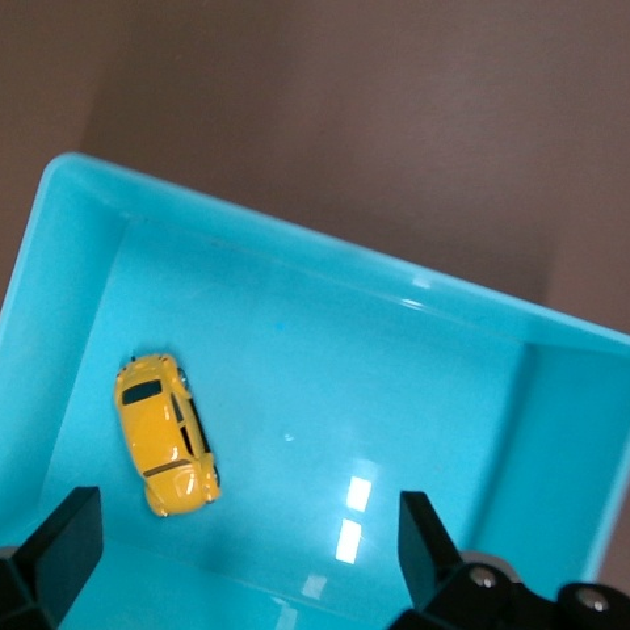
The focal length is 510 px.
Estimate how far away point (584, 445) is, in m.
0.275
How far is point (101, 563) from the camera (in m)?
0.306
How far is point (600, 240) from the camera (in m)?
0.341
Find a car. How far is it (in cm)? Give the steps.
Pixel: (168, 453)
Edges: (137, 359), (192, 511)
Apparent size = √((192 − 137)² + (511 − 359)²) = 162 px
True size ≈ 10.3 cm
Distance = focal length × true size ÷ apparent size = 510 × 10.3 ÷ 162 = 32.4 cm
